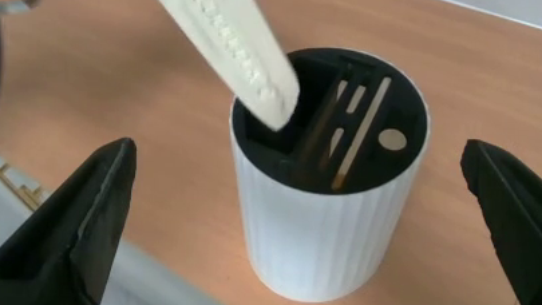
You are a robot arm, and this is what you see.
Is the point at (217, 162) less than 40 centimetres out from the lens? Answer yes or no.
no
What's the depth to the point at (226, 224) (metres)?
0.463 metres
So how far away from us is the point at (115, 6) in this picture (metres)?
0.749 metres
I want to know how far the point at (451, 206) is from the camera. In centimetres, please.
46.1 centimetres
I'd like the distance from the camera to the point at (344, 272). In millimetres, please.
360 millimetres
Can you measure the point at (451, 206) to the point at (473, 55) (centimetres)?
25.8 centimetres
